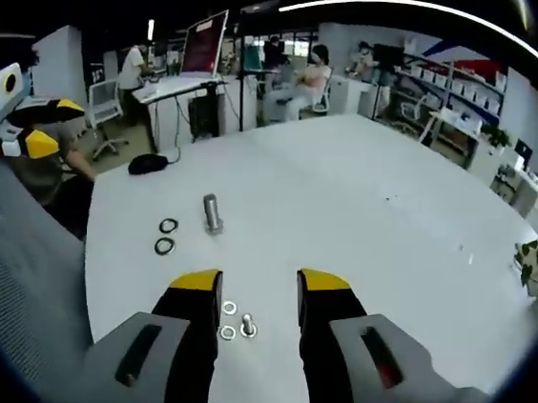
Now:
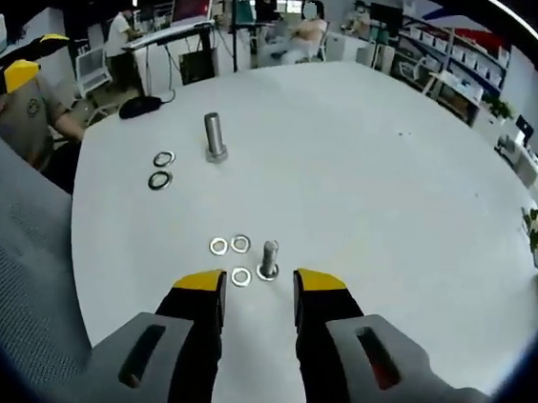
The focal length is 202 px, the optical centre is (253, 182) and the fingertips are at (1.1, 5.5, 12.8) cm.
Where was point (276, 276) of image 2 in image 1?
[255, 334]
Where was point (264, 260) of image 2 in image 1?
[244, 324]
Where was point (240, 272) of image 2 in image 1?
[227, 329]
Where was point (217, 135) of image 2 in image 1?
[215, 215]
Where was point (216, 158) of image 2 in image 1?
[212, 231]
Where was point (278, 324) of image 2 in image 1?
[267, 364]
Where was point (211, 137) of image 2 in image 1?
[209, 215]
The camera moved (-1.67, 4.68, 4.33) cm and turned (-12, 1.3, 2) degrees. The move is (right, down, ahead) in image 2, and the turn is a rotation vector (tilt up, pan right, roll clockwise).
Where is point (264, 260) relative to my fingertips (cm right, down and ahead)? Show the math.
Match in image 1: (244, 324)
Lens distortion: too large to triangulate
Depth by eye ≈ 14.7 cm
Right of the camera ≈ 0.8 cm
Down from the camera ≈ 6.0 cm
From the fingertips = (right, down, depth) − fingertips = (0.8, 6.0, 14.7) − (1.1, 5.5, 12.8) = (-0.3, 0.5, 1.9) cm
If I closed now, would that point be between the fingertips? no
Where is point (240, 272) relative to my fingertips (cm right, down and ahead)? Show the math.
Match in image 1: (227, 329)
Lens distortion: too large to triangulate
Depth by eye ≈ 16.9 cm
Right of the camera ≈ -1.2 cm
Down from the camera ≈ 8.2 cm
From the fingertips = (right, down, depth) − fingertips = (-1.2, 8.2, 16.9) − (1.1, 5.5, 12.8) = (-2.3, 2.7, 4.1) cm
If I closed now, would that point be between the fingertips? no
